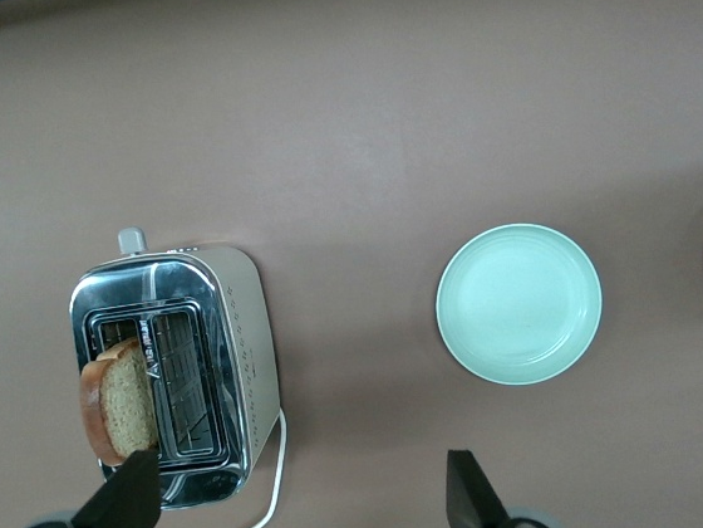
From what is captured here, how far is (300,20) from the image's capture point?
59.6 centimetres

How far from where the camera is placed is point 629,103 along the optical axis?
0.592m

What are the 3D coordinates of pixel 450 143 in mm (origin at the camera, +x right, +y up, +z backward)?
(120, 147, -603)

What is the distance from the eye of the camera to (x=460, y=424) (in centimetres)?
63.2

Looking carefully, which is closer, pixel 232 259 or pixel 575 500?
pixel 232 259

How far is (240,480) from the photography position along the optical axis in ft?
1.503

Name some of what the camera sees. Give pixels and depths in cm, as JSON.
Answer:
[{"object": "empty mint-green plate", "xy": [519, 304], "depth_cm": 61.1}, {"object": "silver toaster", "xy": [177, 372], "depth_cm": 46.6}]

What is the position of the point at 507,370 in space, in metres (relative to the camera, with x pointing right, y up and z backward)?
(0.196, -0.134, -0.613)

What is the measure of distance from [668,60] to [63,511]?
980 mm

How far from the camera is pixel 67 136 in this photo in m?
0.616

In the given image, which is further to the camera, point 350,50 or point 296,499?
point 296,499

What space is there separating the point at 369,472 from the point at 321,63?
52.7cm

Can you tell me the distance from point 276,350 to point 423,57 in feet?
1.338

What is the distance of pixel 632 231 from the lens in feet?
1.983

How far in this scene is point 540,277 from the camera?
607 millimetres

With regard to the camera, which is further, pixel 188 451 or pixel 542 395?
pixel 542 395

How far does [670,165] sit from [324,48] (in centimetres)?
44.2

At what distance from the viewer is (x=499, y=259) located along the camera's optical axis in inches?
23.89
